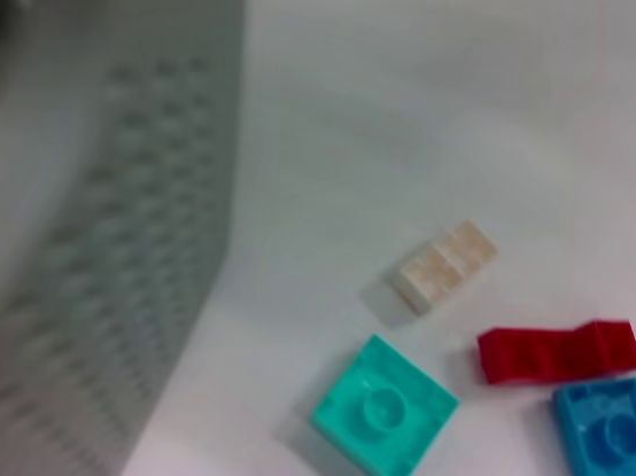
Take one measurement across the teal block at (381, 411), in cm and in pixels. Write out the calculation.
Real size ≈ 3.1 cm
Endpoints: (339, 378), (428, 447)
Size in pixels = √((428 - 339)² + (447 - 378)²) = 113 px
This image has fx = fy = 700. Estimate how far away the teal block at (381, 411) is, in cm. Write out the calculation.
Distance = focal length · real size / size in pixels = 700 · 3.1 / 113 = 19.2 cm
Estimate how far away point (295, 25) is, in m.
0.280
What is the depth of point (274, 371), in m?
0.217
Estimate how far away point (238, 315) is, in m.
0.224
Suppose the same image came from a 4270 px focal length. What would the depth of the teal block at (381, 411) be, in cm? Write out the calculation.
Distance = focal length · real size / size in pixels = 4270 · 3.1 / 113 = 117.1 cm
